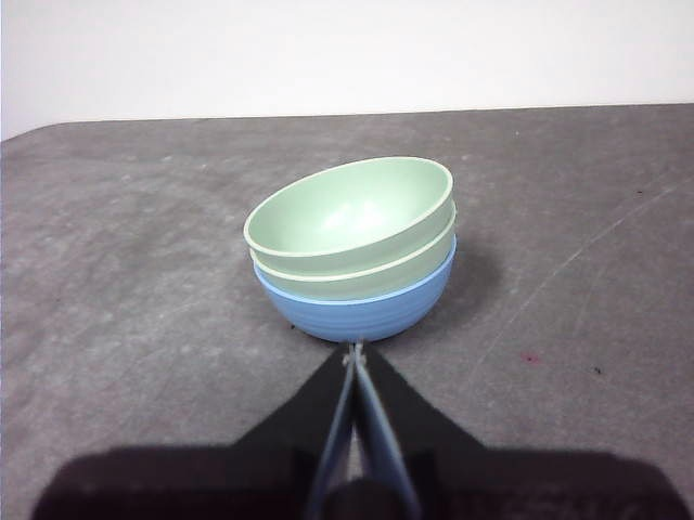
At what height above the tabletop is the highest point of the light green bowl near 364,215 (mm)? 93 mm
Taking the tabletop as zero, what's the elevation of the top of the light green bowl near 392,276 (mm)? 70 mm
